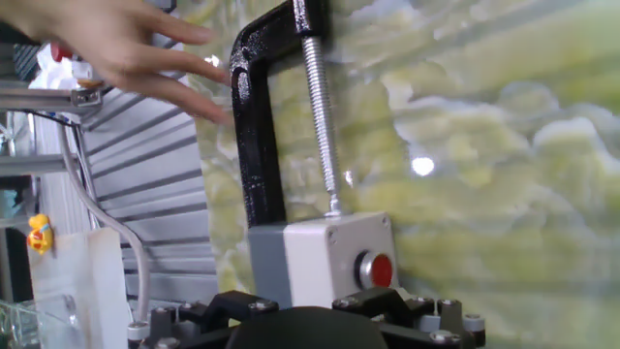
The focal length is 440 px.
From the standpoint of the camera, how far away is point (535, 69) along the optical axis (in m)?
0.245

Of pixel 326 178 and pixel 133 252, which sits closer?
pixel 326 178

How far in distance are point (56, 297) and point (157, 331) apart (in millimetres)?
1250

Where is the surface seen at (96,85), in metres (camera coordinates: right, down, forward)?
(-0.335, -0.131, 0.680)

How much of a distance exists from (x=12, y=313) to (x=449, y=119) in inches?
54.64

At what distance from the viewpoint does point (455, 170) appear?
0.931ft

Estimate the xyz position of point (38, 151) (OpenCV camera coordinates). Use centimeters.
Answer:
(-72.9, -5.1, 116.8)

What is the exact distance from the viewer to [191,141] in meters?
0.515

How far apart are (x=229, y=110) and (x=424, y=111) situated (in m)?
0.227

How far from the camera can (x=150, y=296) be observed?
2.047 ft

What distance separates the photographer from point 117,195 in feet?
2.218

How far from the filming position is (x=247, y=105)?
0.402 m

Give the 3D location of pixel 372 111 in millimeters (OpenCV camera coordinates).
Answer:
(44, -45, 326)

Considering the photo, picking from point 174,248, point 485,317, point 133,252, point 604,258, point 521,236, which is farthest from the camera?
point 133,252

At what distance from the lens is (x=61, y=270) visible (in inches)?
44.50

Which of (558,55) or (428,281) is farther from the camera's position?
(428,281)

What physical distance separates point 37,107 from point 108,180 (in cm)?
14.8

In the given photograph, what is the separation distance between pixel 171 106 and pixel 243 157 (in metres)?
0.174

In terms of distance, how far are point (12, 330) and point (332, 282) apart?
1.371 meters

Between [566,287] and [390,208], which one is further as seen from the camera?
[390,208]

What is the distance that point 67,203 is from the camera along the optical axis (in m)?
1.050

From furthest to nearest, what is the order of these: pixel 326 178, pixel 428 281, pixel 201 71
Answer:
pixel 201 71, pixel 326 178, pixel 428 281

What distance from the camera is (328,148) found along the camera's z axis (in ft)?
1.079
